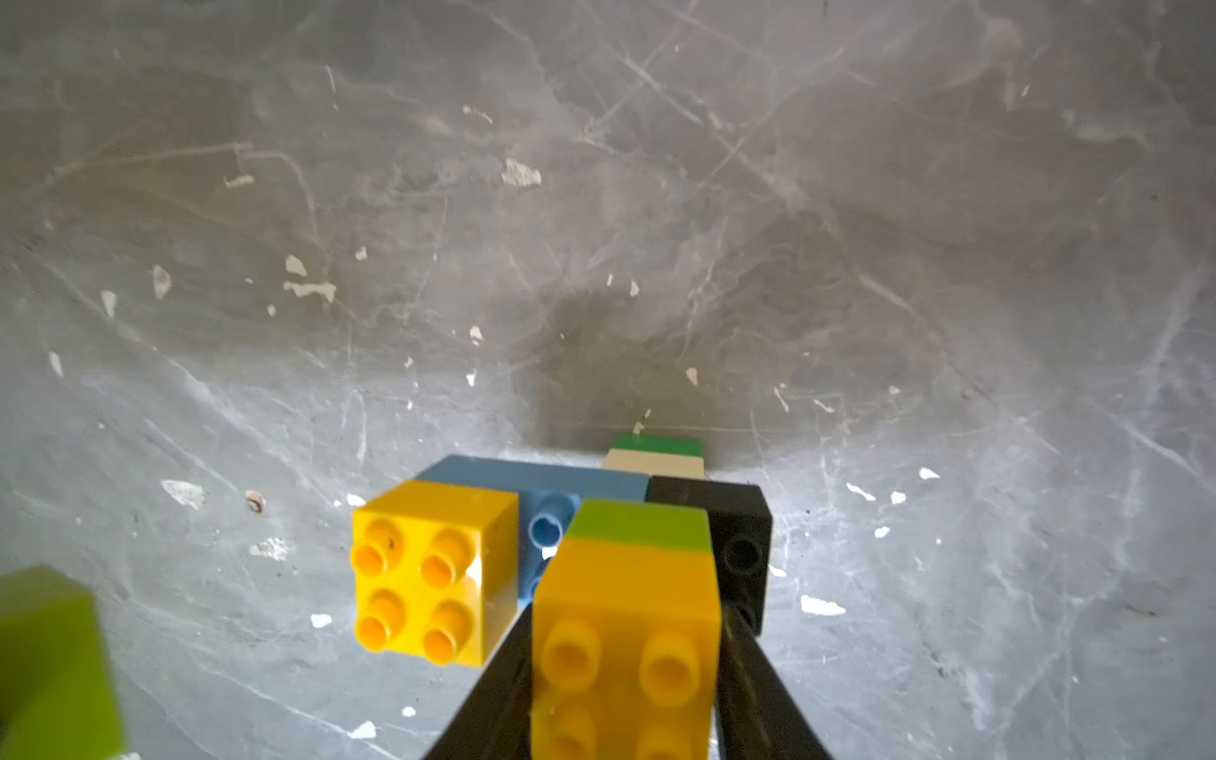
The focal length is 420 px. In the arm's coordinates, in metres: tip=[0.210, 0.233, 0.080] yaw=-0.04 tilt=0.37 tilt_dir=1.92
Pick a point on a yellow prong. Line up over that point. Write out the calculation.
Yellow prong: at (570, 655)
Where the gripper would land: (626, 623)
Error right in the image ≈ -0.005 m
Error up in the image ≈ 0.011 m, ignoring height (the point only appears below the landing spot because of the viewpoint)
Image right, in the arm's axes = (cos(yaw), sin(yaw)) = (cos(-0.04), sin(-0.04)) = (0.999, -0.040)
Image up, in the arm's axes = (-sin(yaw), cos(yaw)) = (0.040, 0.999)
Move = error right * image right + error up * image up = -0.005 * (0.999, -0.040) + 0.011 * (0.040, 0.999) = (-0.005, 0.011) m
Target = tip + move = (0.210, 0.233) + (-0.005, 0.011) = (0.205, 0.244) m
Distance to move = sqrt((-0.005)^2 + 0.011^2) = 0.012 m
Lined up before moving (within 0.02 m)? 0.012 < 0.02, so yes
